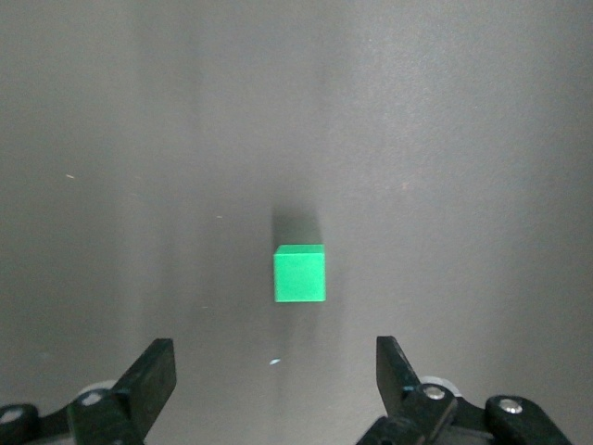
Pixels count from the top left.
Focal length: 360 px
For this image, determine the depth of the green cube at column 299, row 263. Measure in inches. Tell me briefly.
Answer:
The green cube at column 299, row 263 is at a depth of 10 inches.
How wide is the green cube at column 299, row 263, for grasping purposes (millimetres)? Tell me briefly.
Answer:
The green cube at column 299, row 263 is approximately 35 millimetres in width.
